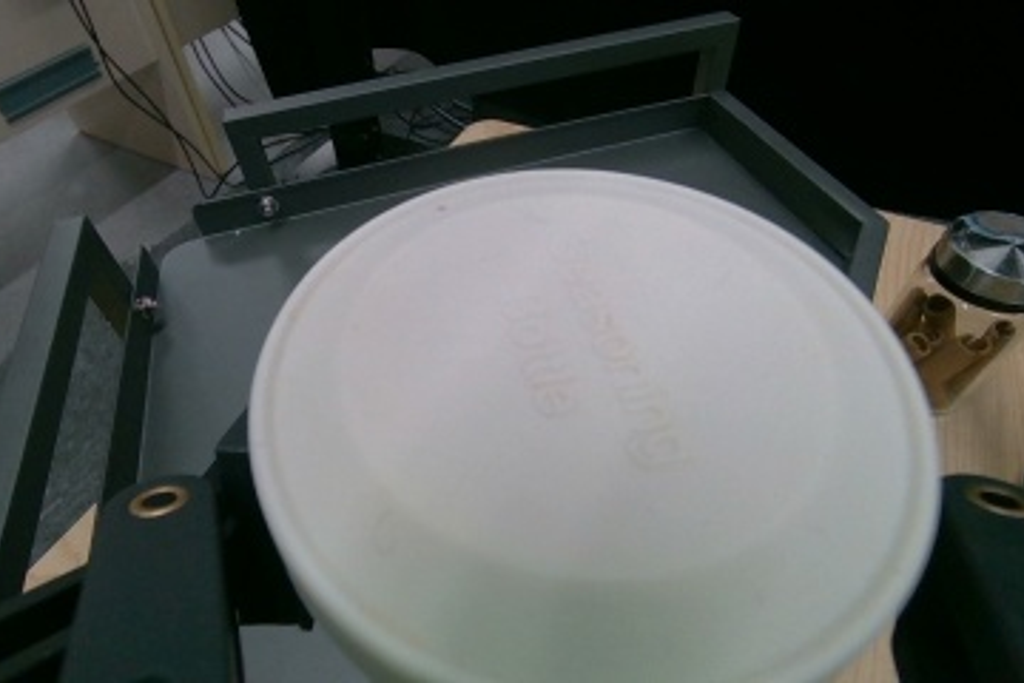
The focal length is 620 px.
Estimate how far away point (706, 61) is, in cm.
31.4
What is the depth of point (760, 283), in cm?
8.1
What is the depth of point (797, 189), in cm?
27.7
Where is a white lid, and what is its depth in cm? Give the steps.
Location: (590, 428)
Edge pixels: (251, 426), (934, 426)
Apparent size = 934 - 251 = 683 px
Physical size ≈ 7.6 cm
Distance = focal length * physical size / apparent size = 620 * 7.6 / 683 = 6.9 cm
